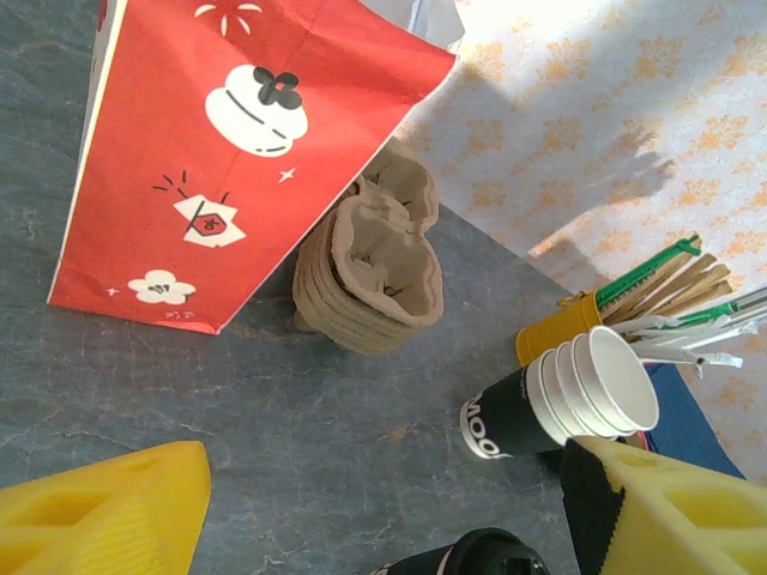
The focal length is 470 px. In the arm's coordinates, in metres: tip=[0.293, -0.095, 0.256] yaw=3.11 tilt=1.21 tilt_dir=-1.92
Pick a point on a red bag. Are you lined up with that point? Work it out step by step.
Red bag: at (228, 156)
Where the gripper would land if lowered straight down: (97, 569)
Gap right in the picture ≈ -0.032 m (measured parallel to the ground, though from here the point appears right of the landing spot)
Gap up in the picture ≈ 0.141 m
Picture right, in the arm's axes = (cos(yaw), sin(yaw)) = (cos(3.11), sin(3.11)) = (-1.000, 0.032)
Picture up, in the arm's axes = (-sin(yaw), cos(yaw)) = (-0.032, -1.000)
Move = gap right × picture right + gap up × picture up = -0.032 × (-1.000, 0.032) + 0.141 × (-0.032, -1.000) = (0.027, -0.142) m
New position = tip + move = (0.293, -0.095) + (0.027, -0.142) = (0.320, -0.237) m
Distance to move = √(0.027² + (-0.142)²) = 0.145 m
Lined up (within 0.02 m)? 0.145 ≥ 0.02, so no
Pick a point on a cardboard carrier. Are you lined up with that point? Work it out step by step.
Cardboard carrier: at (372, 270)
Where the gripper would land if lowered straight down: (97, 569)
Gap right in the picture ≈ 0.133 m
Gap up in the picture ≈ 0.231 m
Picture right, in the arm's axes = (cos(yaw), sin(yaw)) = (cos(3.11), sin(3.11)) = (-1.000, 0.032)
Picture up, in the arm's axes = (-sin(yaw), cos(yaw)) = (-0.032, -1.000)
Move = gap right × picture right + gap up × picture up = 0.133 × (-1.000, 0.032) + 0.231 × (-0.032, -1.000) = (-0.140, -0.227) m
New position = tip + move = (0.293, -0.095) + (-0.140, -0.227) = (0.153, -0.322) m
Distance to move = √((-0.140)² + (-0.227)²) = 0.267 m
Lined up (within 0.02 m)? 0.267 ≥ 0.02, so no
